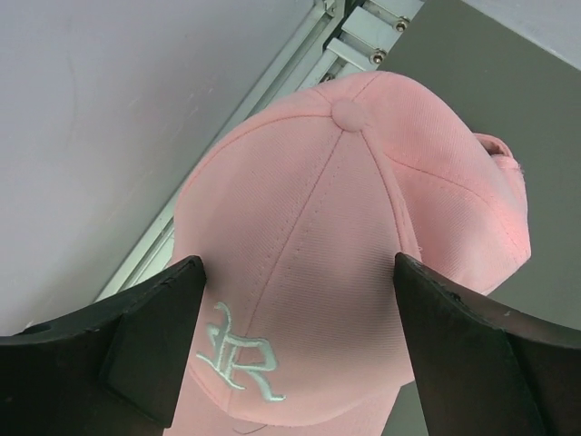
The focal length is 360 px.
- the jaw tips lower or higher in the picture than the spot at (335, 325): Higher
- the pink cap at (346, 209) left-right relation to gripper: Right
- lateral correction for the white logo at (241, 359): Left: 0.02 metres
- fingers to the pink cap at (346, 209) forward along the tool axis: 0.01 metres
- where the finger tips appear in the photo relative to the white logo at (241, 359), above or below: Above
